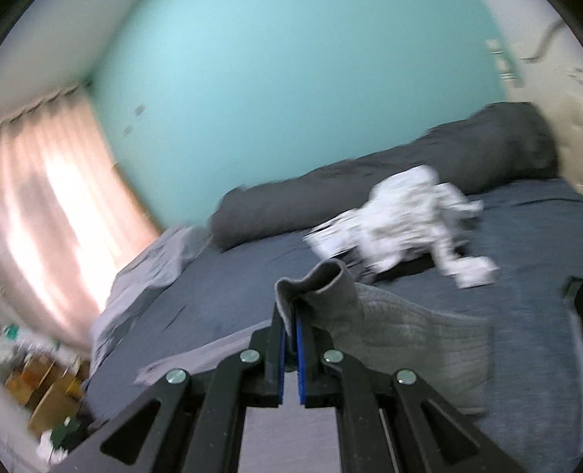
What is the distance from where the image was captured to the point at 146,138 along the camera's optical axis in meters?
1.496

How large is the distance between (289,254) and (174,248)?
0.939 m

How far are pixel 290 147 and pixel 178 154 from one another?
864mm

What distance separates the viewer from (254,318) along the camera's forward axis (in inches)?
27.69

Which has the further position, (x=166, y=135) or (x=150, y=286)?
(x=166, y=135)

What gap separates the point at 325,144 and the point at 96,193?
6.137 ft

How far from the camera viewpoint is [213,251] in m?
1.381

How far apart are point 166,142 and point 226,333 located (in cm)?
145.3

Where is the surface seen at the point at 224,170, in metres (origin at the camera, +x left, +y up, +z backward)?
(0.422, 0.422, -1.424)

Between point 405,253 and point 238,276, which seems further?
point 238,276

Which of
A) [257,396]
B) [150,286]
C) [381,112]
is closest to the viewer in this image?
[257,396]

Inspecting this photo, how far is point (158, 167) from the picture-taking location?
160.9 cm

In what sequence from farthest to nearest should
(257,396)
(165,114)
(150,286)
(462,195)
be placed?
(165,114), (150,286), (462,195), (257,396)

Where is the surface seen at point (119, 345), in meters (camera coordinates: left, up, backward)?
(0.873, -0.541, -0.862)

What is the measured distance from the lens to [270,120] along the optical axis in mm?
1149

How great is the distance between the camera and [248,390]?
0.217 ft

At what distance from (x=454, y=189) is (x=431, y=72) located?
568mm

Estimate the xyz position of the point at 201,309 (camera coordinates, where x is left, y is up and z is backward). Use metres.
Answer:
(0.372, -0.298, -0.886)

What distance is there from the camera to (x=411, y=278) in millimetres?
550

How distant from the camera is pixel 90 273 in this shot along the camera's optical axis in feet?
4.343

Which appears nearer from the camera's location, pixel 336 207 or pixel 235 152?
pixel 336 207

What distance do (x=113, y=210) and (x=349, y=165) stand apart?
6.252ft

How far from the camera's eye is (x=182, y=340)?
0.751 metres
